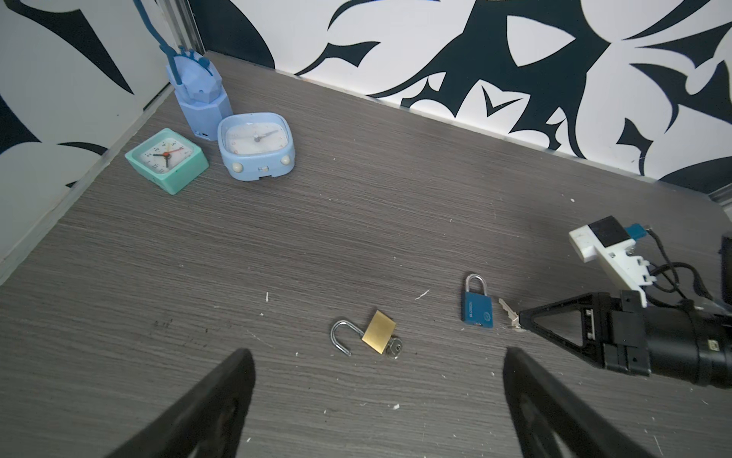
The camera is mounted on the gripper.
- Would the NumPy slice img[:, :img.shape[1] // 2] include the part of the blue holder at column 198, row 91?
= yes
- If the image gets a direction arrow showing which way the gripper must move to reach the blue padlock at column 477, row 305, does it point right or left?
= right
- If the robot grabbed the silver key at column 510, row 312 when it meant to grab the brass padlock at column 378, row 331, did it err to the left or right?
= right
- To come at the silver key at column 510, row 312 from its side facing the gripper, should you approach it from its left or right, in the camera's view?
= left
